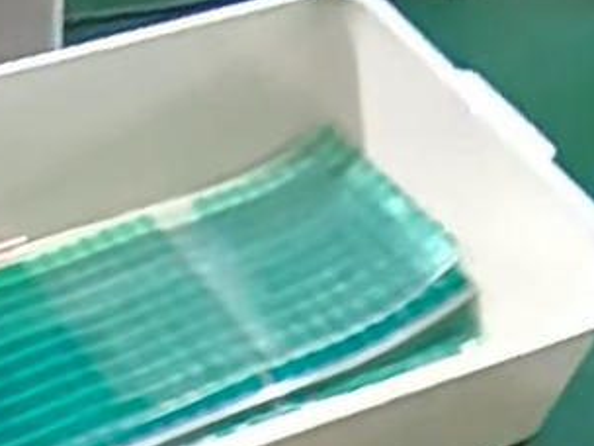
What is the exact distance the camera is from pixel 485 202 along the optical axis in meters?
0.735

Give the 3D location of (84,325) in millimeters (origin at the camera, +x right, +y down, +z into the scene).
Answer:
(-114, 55, 704)

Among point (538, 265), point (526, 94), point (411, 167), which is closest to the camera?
point (538, 265)

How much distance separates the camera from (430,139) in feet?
2.488

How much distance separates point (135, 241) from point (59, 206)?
54 mm

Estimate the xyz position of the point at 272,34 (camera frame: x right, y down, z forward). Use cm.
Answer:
(-1.5, -11.0, 78.5)

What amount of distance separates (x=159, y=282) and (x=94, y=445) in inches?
4.80

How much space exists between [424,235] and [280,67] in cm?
13.4

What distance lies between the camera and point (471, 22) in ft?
3.279

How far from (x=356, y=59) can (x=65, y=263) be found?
20.6 centimetres

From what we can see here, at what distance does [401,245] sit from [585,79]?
311 millimetres

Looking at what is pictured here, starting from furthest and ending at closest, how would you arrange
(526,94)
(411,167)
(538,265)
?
1. (526,94)
2. (411,167)
3. (538,265)

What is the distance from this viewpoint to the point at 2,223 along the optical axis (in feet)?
2.473

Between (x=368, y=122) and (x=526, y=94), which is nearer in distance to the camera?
(x=368, y=122)

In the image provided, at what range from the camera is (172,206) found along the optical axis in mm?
780

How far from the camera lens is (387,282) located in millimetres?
735

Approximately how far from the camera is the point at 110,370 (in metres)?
0.686

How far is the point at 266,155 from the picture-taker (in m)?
0.817

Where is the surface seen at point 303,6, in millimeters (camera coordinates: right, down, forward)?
(3, -124, 775)

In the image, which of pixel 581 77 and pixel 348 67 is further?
pixel 581 77

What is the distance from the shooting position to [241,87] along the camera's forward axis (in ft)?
2.621

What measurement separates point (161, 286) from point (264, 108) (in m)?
0.138
